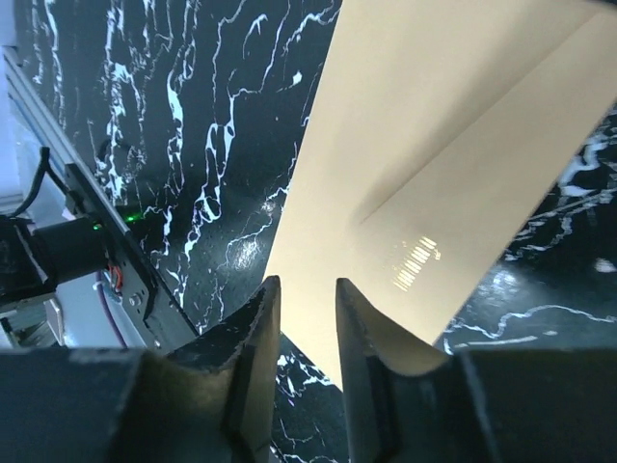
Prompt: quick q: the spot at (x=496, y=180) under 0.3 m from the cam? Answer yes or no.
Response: yes

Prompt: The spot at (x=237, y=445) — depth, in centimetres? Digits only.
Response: 7.1

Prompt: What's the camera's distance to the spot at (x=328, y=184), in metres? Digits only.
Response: 0.197

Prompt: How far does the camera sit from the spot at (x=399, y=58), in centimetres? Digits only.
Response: 15.3

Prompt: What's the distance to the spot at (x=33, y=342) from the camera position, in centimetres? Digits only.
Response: 211.0

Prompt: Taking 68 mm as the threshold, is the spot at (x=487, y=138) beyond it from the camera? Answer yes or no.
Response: yes

